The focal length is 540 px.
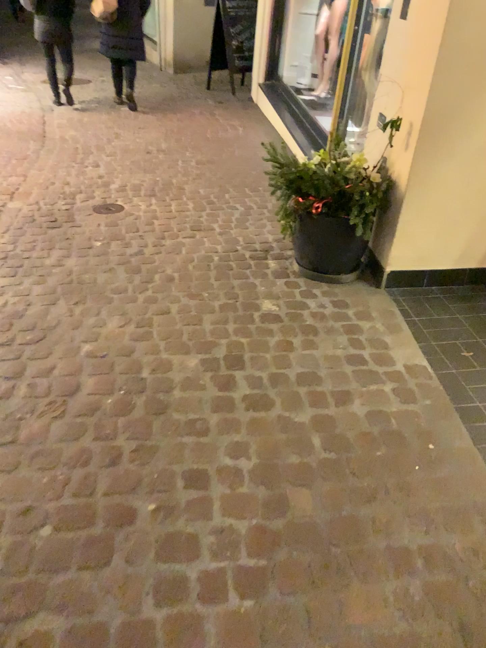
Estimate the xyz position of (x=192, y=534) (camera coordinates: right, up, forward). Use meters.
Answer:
(-0.13, -0.57, 1.42)

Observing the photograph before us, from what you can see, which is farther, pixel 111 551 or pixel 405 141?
pixel 405 141

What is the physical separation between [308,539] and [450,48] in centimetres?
192

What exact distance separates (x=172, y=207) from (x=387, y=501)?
2.57 meters

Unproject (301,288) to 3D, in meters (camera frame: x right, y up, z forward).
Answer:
(0.29, 0.14, 2.66)

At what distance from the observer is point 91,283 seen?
2627 millimetres

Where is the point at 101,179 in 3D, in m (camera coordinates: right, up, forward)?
(-1.07, 1.04, 4.07)

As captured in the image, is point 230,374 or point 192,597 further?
point 230,374

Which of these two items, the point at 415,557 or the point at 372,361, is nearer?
the point at 415,557

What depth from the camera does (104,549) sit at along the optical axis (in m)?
1.36

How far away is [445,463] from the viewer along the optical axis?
1675mm

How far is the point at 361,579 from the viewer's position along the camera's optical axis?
1.33 metres

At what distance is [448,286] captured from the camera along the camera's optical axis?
266 centimetres

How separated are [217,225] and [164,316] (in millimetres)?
1154

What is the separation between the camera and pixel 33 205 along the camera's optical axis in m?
3.57

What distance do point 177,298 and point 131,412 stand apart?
0.82 meters

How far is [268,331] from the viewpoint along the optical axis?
2303mm

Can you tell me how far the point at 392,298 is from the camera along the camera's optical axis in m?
2.61

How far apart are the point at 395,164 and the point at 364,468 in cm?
145

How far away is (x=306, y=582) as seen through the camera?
1314 mm

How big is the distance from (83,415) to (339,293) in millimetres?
1387

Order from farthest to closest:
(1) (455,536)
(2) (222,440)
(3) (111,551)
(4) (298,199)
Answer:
1. (4) (298,199)
2. (2) (222,440)
3. (1) (455,536)
4. (3) (111,551)

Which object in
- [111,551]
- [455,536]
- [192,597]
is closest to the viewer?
[192,597]
